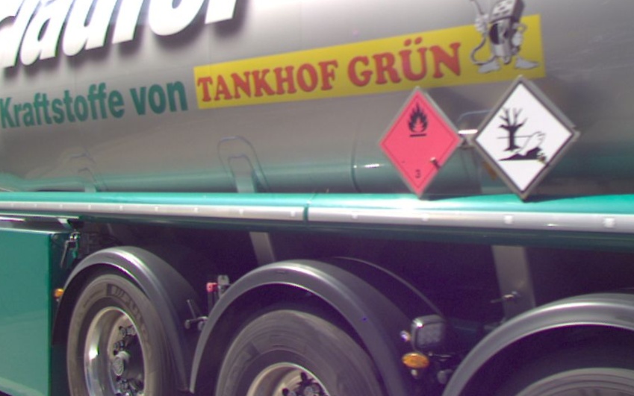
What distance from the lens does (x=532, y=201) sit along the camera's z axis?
6.98 feet

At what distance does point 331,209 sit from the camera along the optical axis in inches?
107

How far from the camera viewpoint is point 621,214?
1.93m

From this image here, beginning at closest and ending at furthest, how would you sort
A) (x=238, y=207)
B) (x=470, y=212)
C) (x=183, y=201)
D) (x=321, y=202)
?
1. (x=470, y=212)
2. (x=321, y=202)
3. (x=238, y=207)
4. (x=183, y=201)

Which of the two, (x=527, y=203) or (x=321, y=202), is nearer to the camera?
(x=527, y=203)

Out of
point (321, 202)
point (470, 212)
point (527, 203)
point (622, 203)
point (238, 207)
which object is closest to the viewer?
point (622, 203)

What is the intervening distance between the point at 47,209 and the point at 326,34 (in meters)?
2.28

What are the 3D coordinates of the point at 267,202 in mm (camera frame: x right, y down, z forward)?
(-188, 16, 2932)

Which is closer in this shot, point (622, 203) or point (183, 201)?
point (622, 203)

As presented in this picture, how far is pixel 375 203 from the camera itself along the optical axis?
8.44ft

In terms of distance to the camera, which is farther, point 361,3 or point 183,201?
point 183,201

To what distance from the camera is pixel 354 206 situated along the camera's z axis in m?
2.63

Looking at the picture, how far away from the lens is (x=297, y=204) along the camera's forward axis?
9.22 ft

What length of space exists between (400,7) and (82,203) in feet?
7.20

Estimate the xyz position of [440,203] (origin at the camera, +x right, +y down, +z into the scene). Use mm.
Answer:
(394, 19, 2353)

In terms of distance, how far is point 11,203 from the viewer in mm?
4738

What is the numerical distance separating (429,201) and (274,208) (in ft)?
2.33

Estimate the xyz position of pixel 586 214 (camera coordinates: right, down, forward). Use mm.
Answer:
(732, 43, 1989)

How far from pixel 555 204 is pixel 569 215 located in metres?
0.05

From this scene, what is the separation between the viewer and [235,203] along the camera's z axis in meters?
3.02

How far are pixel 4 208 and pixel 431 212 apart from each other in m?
3.33

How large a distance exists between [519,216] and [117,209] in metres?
2.17

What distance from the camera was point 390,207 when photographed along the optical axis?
252 cm
